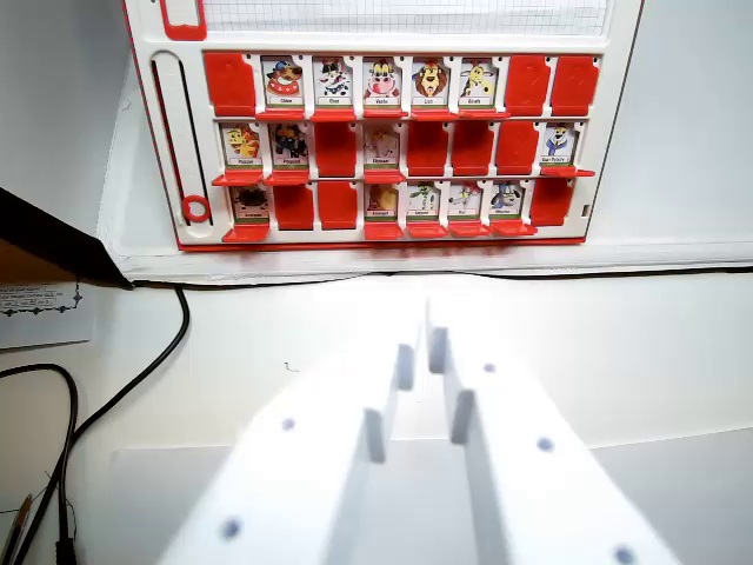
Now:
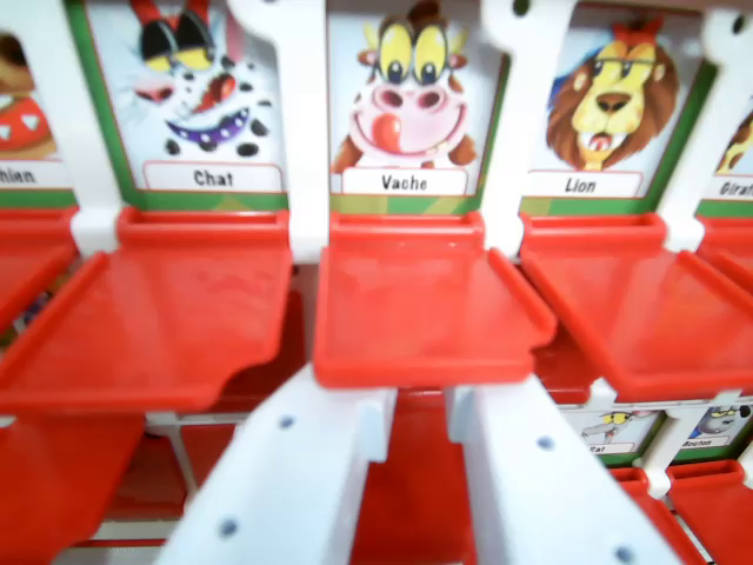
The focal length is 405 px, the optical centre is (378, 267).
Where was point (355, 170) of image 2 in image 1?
[369, 97]
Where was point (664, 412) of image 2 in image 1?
[479, 191]
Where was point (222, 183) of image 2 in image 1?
[336, 102]
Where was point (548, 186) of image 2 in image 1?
[419, 102]
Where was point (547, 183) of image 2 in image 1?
[418, 101]
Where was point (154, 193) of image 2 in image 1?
[319, 106]
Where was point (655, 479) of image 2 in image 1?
[483, 222]
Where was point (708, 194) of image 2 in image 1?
[464, 103]
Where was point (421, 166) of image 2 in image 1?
[385, 96]
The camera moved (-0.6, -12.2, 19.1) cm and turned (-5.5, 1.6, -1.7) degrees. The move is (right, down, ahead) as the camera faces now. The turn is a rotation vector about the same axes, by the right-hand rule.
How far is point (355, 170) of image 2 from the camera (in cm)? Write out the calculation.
In image 1: (369, 97)
Lens distortion: small
Corrected for the turn = (369, 97) rotated by (5.5, -1.6, 1.7) degrees = (363, 49)
Shift in y = 49 - 170 = -121 px
Pixels from centre = 49 - 267 = -218 px
Depth = (focal length * move down - pixels from centre * move ahead) / shift = (405 * (-12.2) - (-218) * 19.1) / (-121) = (-4941 - (-4163.8)) / (-121) = -777.2 / (-121) = 6.4 cm
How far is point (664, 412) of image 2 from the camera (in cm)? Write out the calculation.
In image 1: (479, 191)
Lens distortion: small
Corrected for the turn = (479, 191) rotated by (5.5, -1.6, 1.7) degrees = (472, 153)
Shift in y = 153 - 412 = -259 px
Pixels from centre = 153 - 267 = -114 px
Depth = (focal length * move down - pixels from centre * move ahead) / shift = (405 * (-12.2) - (-114) * 19.1) / (-259) = (-4941 - (-2177.4)) / (-259) = -2763.6 / (-259) = 10.7 cm
